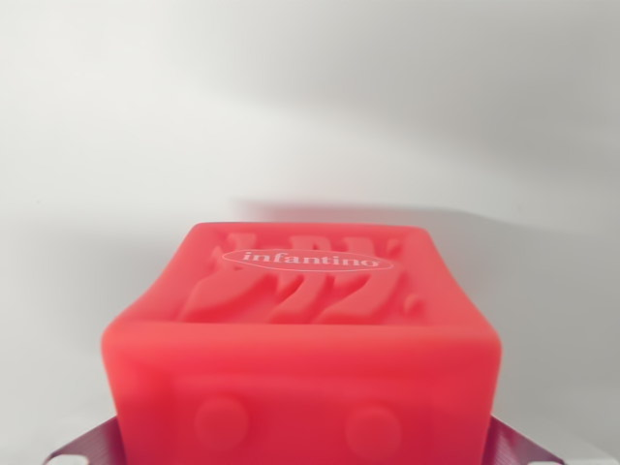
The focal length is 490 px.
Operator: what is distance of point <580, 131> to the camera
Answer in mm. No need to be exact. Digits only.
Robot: 131
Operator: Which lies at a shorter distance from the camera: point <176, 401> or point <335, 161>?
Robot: point <176, 401>
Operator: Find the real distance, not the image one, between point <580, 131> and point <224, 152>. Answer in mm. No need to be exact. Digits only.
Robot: 95
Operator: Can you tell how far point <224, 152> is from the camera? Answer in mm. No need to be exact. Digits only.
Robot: 133
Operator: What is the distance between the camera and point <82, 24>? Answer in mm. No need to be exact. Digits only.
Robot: 124
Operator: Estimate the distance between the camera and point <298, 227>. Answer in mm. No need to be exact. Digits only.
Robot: 109
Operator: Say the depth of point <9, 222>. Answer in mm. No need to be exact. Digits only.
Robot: 138
